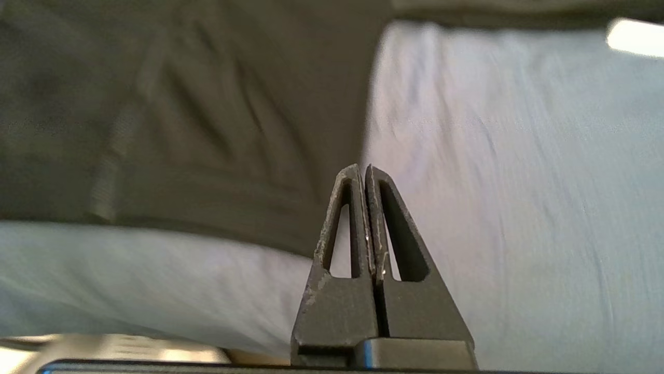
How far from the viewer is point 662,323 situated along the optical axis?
260 mm

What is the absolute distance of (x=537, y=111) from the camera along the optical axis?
0.36m

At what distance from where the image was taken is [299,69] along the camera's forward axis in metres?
0.38

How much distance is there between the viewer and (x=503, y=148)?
0.33m

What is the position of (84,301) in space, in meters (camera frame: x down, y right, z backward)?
(0.107, -0.238, -0.316)

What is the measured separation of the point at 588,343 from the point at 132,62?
0.53 meters

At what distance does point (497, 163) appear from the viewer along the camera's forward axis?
0.32 metres

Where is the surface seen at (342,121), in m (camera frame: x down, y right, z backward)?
(-0.069, 0.010, -0.339)

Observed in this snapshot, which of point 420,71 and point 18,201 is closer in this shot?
point 18,201

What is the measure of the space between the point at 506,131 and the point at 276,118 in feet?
0.79

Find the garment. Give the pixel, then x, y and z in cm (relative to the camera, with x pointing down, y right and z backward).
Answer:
(207,145), at (-4.2, -12.1, -32.3)

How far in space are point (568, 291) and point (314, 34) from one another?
0.39m

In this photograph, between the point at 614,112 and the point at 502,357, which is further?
the point at 614,112

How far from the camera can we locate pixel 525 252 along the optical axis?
0.28 metres

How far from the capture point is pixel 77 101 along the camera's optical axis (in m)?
0.36

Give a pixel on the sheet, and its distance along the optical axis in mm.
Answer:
(518, 171), 319 mm

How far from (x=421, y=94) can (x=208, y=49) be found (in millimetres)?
257

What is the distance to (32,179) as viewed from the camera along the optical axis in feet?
1.00
